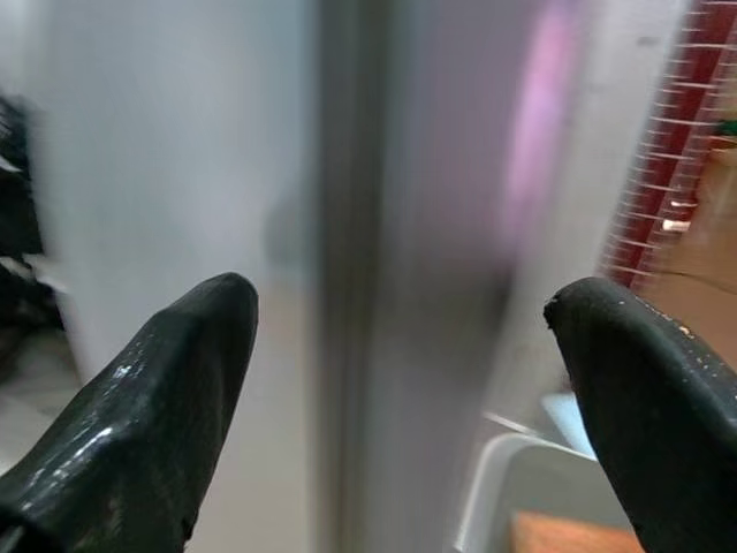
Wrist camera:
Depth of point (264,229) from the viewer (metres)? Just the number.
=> 0.111
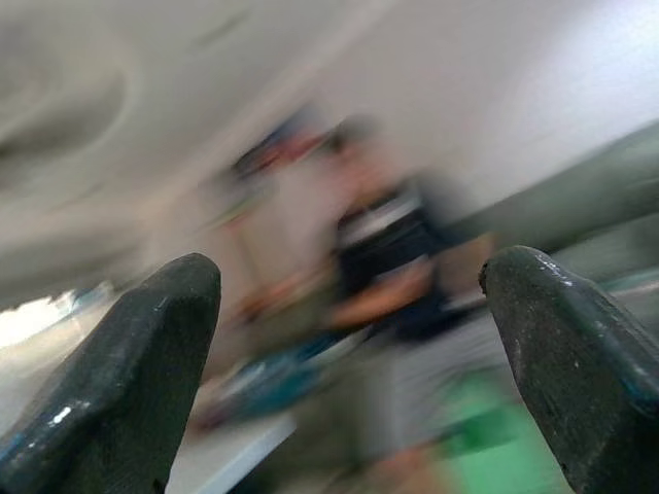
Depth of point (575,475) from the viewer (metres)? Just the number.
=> 0.067
